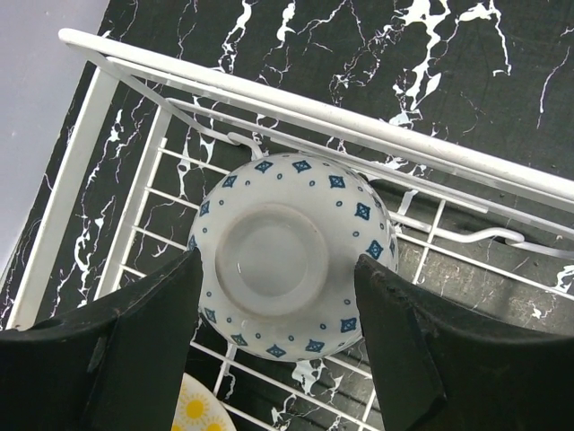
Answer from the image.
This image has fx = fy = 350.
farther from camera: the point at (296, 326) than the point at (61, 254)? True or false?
false
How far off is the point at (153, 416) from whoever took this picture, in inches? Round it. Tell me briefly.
4 inches or so.
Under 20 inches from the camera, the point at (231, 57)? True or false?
true
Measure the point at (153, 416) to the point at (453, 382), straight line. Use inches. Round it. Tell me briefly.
Roughly 3 inches.
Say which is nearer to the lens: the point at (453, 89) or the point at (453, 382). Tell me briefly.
Should be the point at (453, 382).
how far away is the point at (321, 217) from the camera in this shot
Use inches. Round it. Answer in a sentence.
The point at (321, 217) sits about 6 inches away.
